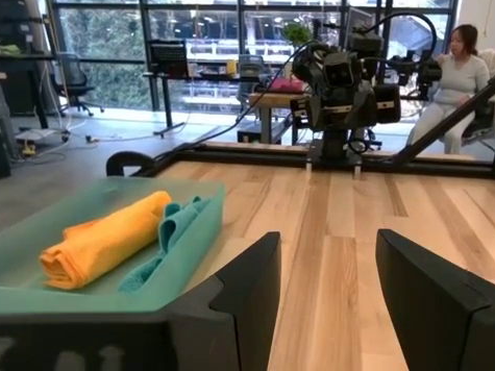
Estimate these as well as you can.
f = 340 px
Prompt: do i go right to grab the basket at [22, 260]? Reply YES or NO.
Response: NO.

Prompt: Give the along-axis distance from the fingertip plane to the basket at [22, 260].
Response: About 23.1 centimeters.

